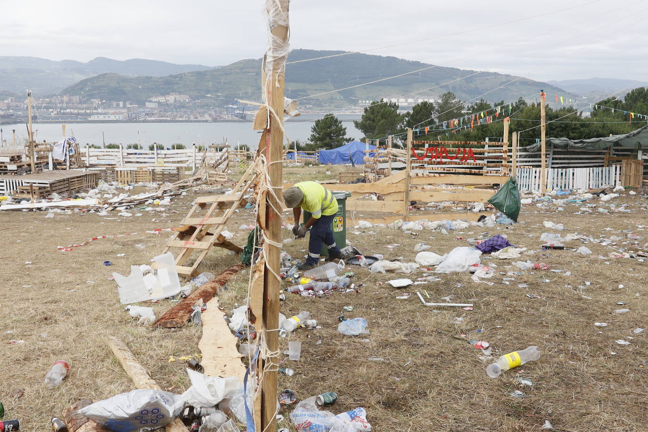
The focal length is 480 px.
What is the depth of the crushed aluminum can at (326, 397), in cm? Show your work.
Opposite edges: (315, 400), (337, 396)
True size ≈ 15.4 cm
Size in the image = sqrt((337 - 315)^2 + (400 - 396)^2) = 22 px
Depth = focal length * true size / size in the image = 480 * 15.4 / 22 = 336.0 cm
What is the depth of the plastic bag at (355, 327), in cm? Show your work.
Opposite edges: (337, 329), (367, 325)
True size ≈ 30.3 cm
Size in the image = sqrt((367 - 337)^2 + (329 - 325)^2) = 30 px
Depth = focal length * true size / size in the image = 480 * 30.3 / 30 = 484.8 cm
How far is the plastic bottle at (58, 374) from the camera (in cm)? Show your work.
Opposite edges: (66, 361), (48, 387)
True size ≈ 24.0 cm
Size in the image = sqrt((66 - 48)^2 + (387 - 361)^2) = 32 px
Depth = focal length * true size / size in the image = 480 * 24.0 / 32 = 360.0 cm
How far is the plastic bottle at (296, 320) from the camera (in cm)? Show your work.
Opposite edges: (279, 326), (310, 317)
True size ≈ 32.2 cm
Size in the image = sqrt((310 - 279)^2 + (326 - 317)^2) = 32 px
Depth = focal length * true size / size in the image = 480 * 32.2 / 32 = 483.0 cm
